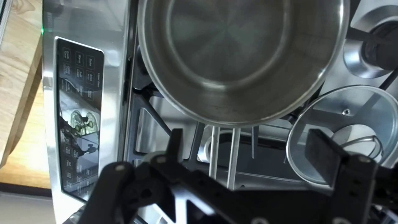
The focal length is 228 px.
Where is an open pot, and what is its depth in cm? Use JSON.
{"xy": [237, 63], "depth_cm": 29.1}
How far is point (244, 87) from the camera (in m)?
0.29
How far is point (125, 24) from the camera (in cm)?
29.5
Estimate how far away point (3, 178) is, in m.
1.52
